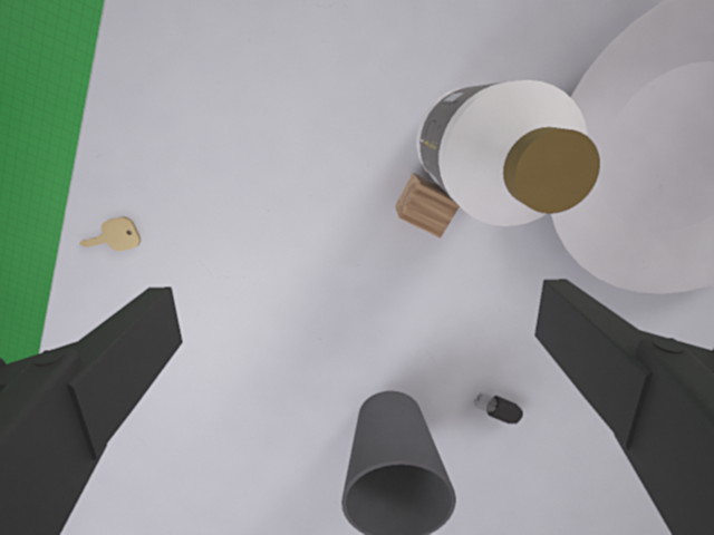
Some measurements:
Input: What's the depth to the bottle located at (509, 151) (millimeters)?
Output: 154 millimeters
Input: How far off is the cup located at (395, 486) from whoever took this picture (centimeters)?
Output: 32.8 centimeters
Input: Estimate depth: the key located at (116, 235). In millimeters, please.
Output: 292 millimeters
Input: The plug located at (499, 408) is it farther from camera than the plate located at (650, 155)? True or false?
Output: true
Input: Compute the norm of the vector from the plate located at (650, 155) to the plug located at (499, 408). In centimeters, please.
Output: 21.8 centimeters
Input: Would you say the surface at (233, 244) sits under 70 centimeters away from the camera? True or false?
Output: true
